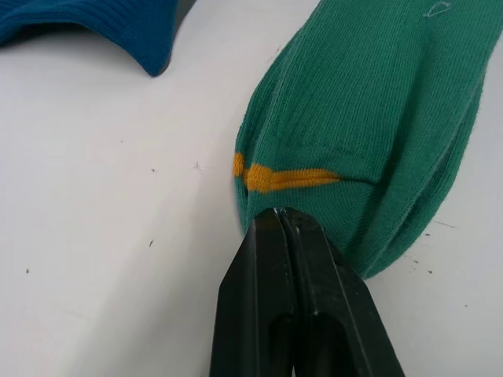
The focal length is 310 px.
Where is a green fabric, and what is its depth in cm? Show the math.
Position in the image: (369, 97)
Opposite edges: (263, 78), (464, 149)
Apparent size = sqrt((464 - 263)^2 + (149 - 78)^2) = 213 px
Physical size ≈ 7.2 cm
Depth = focal length * physical size / apparent size = 310 * 7.2 / 213 = 10.5 cm
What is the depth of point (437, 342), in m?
0.083
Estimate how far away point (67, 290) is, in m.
0.102
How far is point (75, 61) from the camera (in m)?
0.154
